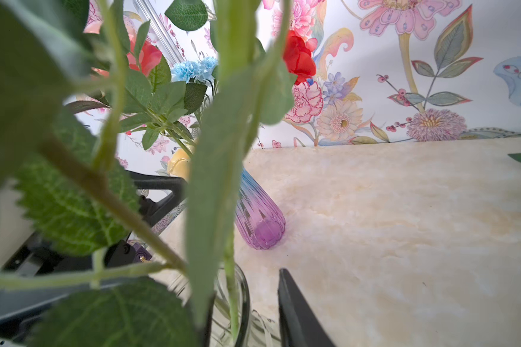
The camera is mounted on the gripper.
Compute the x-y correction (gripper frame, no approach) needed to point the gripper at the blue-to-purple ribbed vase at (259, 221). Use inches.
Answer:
Right by 1.1 in, then down by 7.4 in
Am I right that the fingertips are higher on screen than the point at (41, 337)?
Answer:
Yes
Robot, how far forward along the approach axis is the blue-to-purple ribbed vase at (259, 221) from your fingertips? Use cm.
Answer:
26.7 cm
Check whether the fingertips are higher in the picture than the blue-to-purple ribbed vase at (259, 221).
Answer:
No
